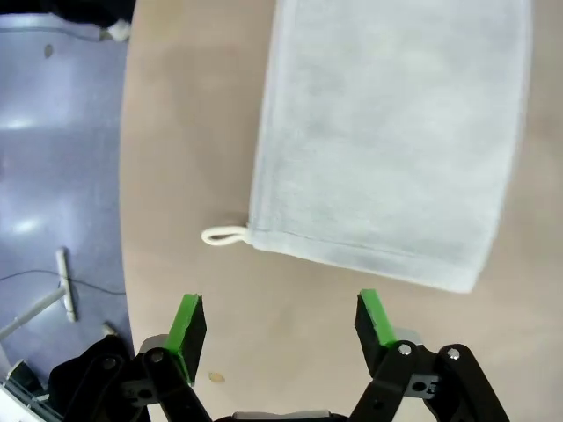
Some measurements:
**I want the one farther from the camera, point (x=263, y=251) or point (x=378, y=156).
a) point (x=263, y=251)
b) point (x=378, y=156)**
a

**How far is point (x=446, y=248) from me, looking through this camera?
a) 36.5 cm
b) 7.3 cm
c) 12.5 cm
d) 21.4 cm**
d

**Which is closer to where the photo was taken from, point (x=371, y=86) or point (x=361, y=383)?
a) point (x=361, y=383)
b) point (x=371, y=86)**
b

